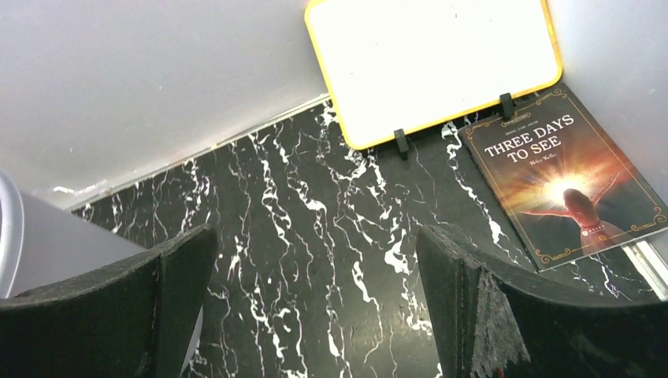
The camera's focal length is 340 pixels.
To bring the book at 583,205 to the horizontal middle of the image, push it to the left.
If the book were picked up and set down at the whiteboard at 423,58, it would have traveled across the image to the left.
Vertical direction of the book from the whiteboard at 423,58 in the frame: down
